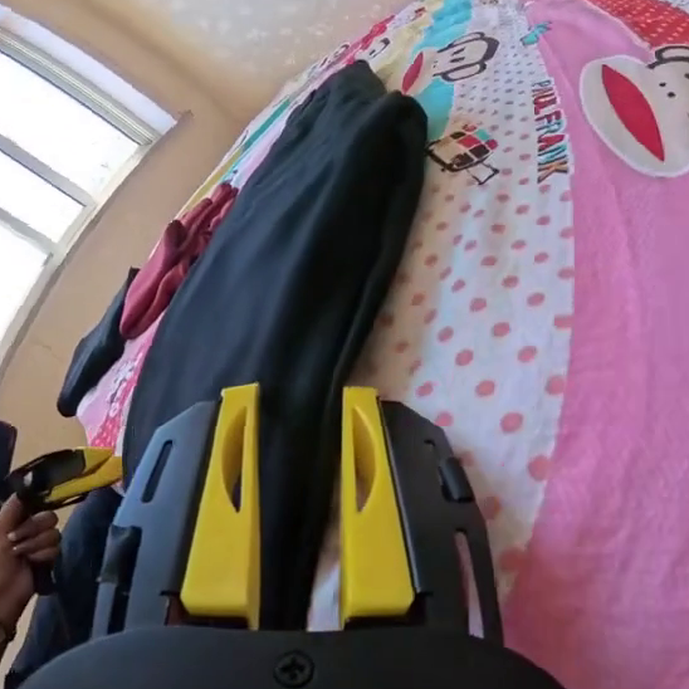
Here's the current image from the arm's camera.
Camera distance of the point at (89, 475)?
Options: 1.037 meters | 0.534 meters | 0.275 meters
0.275 meters

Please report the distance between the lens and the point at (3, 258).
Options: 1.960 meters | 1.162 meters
1.162 meters

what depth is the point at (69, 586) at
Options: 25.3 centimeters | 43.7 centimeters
25.3 centimeters

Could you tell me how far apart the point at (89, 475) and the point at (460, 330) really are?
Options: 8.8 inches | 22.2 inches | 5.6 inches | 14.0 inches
14.0 inches

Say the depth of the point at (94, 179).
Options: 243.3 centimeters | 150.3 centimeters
150.3 centimeters

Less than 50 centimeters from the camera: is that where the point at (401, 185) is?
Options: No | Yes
Yes

